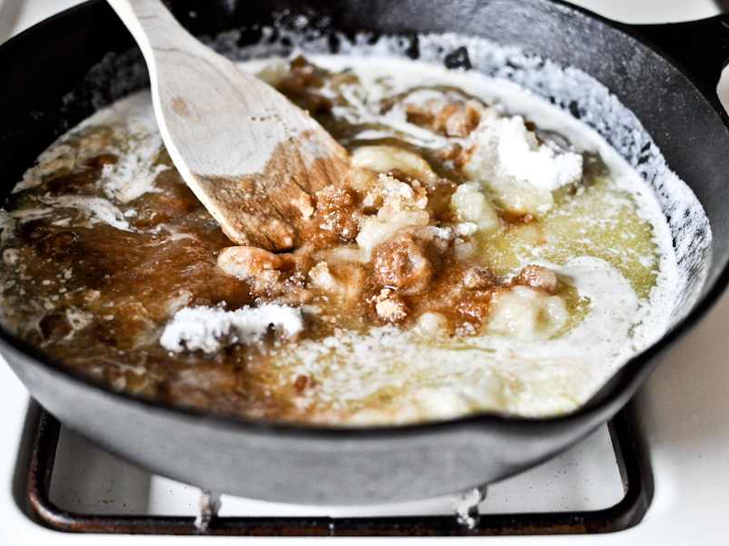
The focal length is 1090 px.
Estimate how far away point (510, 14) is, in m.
0.547
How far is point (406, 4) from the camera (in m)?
0.562
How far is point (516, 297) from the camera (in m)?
0.424
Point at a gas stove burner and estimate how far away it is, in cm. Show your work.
Location: (343, 525)
Edges: (27, 497), (646, 507)
Span in the image = sqrt((646 - 27)**2 + (507 - 497)**2) = 619 px
True span ~ 22.0 cm
Distance from the camera = focal length * true span / span in the image = 1090 * 22.0 / 619 = 38.7 cm
